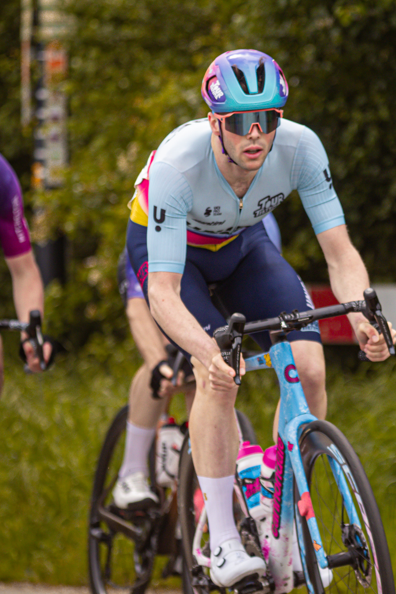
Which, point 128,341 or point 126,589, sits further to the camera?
point 128,341

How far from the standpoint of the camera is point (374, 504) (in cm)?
831

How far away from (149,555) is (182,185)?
10.7 ft

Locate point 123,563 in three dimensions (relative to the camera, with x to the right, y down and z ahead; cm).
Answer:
(-37, 130, 1300)

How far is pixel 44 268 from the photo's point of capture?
22.1 metres

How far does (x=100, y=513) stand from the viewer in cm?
1283

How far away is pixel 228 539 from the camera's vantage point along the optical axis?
9.43 metres

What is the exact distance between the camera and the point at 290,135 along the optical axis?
959 centimetres

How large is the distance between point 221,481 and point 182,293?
0.79 m

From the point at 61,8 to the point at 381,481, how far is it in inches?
353

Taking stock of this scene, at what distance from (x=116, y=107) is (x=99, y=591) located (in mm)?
10224

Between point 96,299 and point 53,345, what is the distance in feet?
37.8

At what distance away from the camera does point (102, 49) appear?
22.4 metres

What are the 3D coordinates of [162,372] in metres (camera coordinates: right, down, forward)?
(-0.16, 0.33, 11.50)

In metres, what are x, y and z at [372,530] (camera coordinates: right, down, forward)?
(0.55, 0.73, 8.32)

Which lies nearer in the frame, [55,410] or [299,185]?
[299,185]

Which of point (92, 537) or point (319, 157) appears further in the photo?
point (92, 537)

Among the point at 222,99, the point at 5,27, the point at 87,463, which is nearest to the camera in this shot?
the point at 222,99

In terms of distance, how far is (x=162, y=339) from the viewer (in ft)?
40.2

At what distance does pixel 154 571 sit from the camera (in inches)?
502

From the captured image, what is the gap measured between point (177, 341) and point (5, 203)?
383 cm

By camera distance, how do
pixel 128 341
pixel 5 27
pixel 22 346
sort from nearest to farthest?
pixel 22 346, pixel 128 341, pixel 5 27

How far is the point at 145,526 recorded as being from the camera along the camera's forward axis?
40.3 feet
